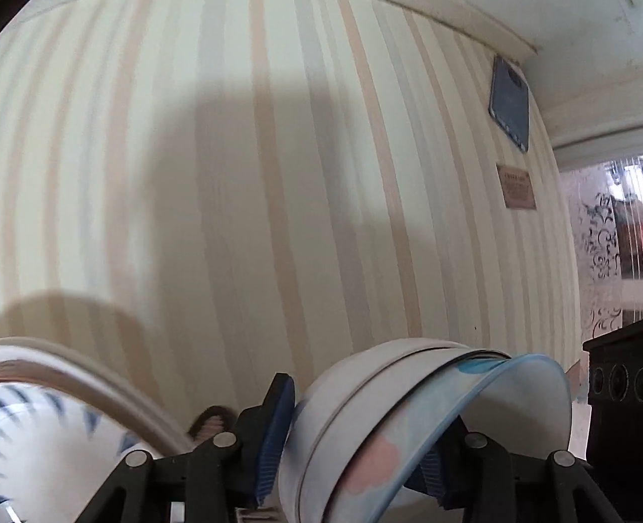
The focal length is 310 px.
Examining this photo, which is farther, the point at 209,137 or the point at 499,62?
the point at 499,62

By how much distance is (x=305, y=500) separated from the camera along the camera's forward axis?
0.07 metres

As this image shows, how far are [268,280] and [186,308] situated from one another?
0.05m

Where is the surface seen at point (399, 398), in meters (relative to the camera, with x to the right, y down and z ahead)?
(0.020, 0.035, 0.072)

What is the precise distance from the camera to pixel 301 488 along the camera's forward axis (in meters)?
0.07

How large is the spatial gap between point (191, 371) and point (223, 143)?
131 millimetres

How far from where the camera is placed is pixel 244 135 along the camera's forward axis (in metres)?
0.17

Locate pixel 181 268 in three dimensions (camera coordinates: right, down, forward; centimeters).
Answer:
(-7.5, 0.2, 15.4)

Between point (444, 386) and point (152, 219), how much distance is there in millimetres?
158

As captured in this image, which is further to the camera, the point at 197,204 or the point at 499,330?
the point at 499,330

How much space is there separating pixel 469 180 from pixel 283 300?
0.644 ft

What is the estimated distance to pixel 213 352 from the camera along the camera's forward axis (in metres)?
0.15

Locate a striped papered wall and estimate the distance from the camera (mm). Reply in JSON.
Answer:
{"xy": [255, 219], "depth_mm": 172}

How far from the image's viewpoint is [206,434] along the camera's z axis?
5.69 inches

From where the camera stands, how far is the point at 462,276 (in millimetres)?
230

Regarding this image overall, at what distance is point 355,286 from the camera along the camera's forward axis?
192 mm

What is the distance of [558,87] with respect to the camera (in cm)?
32.5

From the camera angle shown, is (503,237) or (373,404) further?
(503,237)

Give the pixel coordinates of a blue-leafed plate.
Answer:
[19,441]
